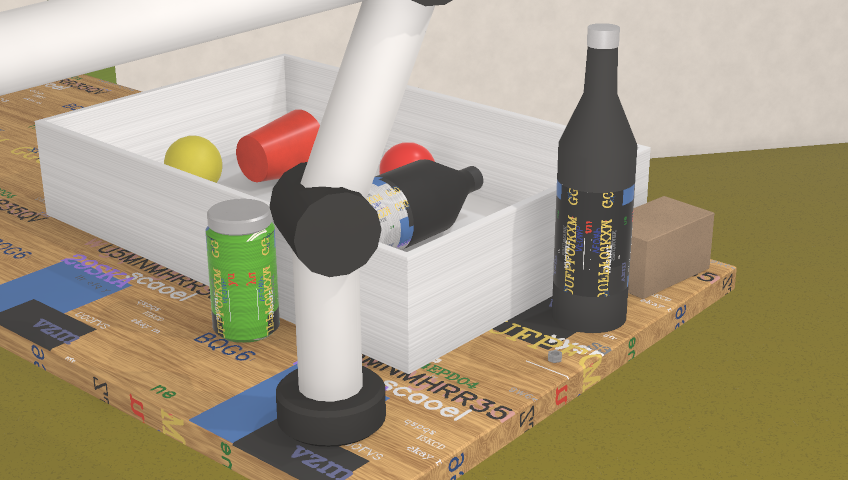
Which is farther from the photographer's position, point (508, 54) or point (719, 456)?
point (508, 54)

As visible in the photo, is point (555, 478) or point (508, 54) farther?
point (508, 54)

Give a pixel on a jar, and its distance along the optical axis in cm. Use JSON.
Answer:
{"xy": [242, 270], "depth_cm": 124.9}

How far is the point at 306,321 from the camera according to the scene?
108.9cm

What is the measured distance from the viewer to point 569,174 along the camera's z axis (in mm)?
1249

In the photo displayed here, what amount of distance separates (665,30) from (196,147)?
2.697 meters

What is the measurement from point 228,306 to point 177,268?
192 millimetres

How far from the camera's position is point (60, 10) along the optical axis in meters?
0.914

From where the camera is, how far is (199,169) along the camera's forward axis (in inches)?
63.23

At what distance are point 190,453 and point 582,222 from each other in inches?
61.43

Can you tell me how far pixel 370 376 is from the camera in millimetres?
1152

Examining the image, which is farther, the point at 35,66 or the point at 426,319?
the point at 426,319

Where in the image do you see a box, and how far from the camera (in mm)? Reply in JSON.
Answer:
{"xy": [668, 245], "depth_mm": 1373}

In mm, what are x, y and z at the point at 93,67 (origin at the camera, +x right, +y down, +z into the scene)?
(-236, -123, 934)

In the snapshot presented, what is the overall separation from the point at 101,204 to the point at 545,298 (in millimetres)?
526

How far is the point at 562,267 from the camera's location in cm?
129.2

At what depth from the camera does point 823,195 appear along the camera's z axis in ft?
12.798

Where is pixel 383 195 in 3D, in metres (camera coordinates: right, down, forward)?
(-0.044, -0.048, 1.419)

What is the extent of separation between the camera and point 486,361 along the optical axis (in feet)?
4.098
